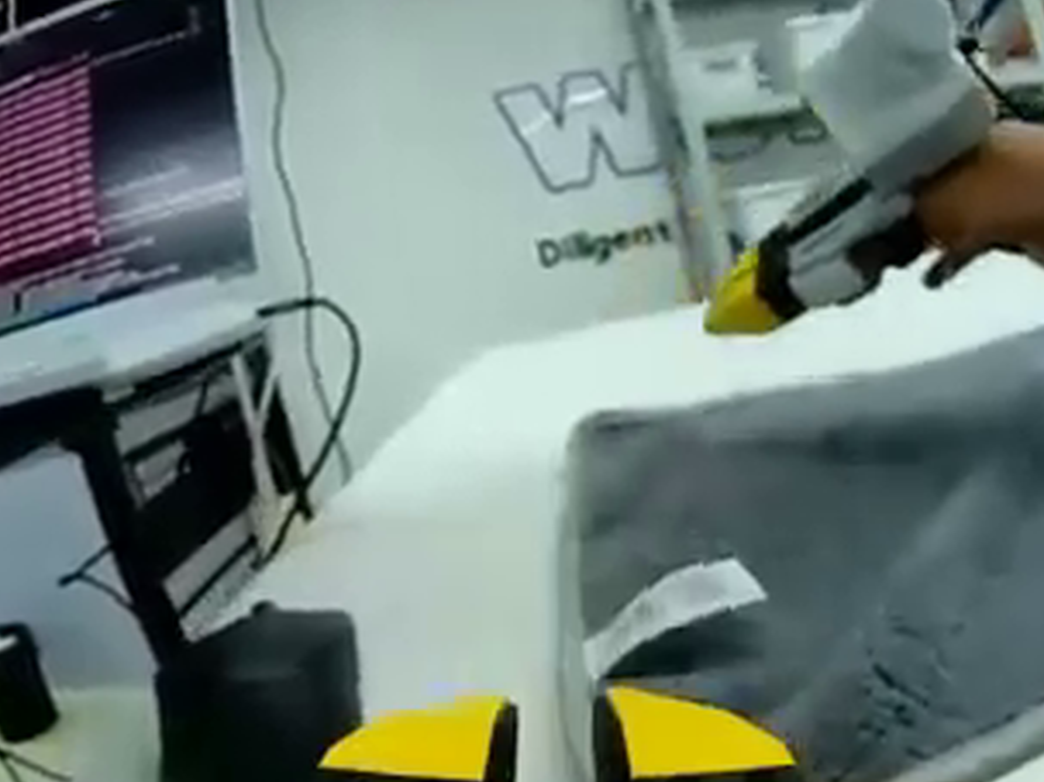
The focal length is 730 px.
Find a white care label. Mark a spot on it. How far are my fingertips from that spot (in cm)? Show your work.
Where the fingertips would meet: pixel (536, 658), depth ~ 12.4 cm
White care label: pixel (694, 594), depth ~ 19.3 cm
Ahead = object depth - fingertip depth = 19.3 - 12.4 = 6.9 cm
Right of the fingertips ~ 4.2 cm
Down from the fingertips ~ 1.0 cm
Total distance = sqrt(ahead**2 + right**2 + down**2) = sqrt(6.9**2 + 4.2**2 + 1.0**2) = 8.1 cm
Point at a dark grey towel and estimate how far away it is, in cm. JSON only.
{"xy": [994, 535], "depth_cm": 20.0}
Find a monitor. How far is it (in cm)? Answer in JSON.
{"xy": [49, 173], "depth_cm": 37.8}
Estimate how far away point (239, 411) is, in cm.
255.5
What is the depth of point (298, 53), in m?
2.638
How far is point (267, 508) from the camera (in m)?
2.573
